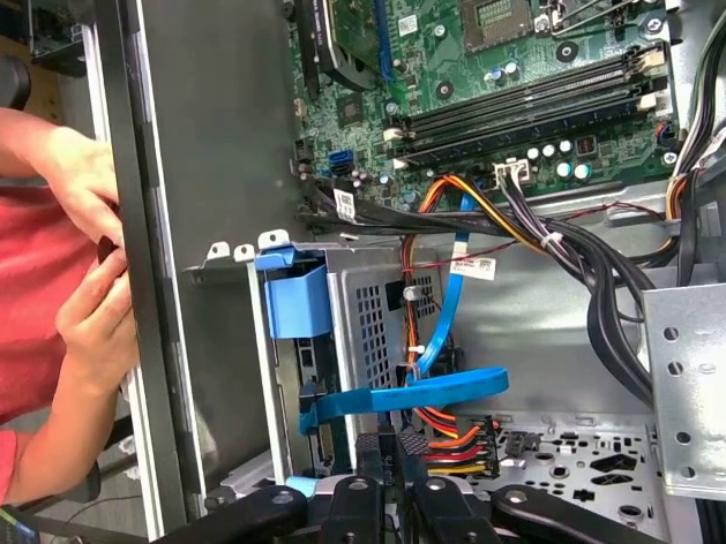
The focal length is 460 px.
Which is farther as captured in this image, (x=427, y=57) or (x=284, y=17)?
(x=284, y=17)

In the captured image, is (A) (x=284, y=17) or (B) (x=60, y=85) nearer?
(A) (x=284, y=17)

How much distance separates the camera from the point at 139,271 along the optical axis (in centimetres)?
22.4

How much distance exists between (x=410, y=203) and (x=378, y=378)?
5.36 inches

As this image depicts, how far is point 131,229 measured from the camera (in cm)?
22.5

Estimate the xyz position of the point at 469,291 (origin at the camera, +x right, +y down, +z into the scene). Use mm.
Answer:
(75, 14, 325)

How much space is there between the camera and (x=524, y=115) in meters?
0.279

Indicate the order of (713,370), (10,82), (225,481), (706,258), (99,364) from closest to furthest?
(713,370) < (706,258) < (225,481) < (99,364) < (10,82)

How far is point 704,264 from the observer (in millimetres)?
196

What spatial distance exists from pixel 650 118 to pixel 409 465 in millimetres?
235

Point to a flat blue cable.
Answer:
(408, 393)

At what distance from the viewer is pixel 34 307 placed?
1.993ft

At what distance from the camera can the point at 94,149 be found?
0.464 meters

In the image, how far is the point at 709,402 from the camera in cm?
12.7

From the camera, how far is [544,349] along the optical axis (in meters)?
0.303

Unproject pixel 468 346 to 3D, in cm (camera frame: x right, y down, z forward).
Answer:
(7.5, 5.3, 32.7)

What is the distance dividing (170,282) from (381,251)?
11.0 centimetres

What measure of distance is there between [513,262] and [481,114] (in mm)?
98
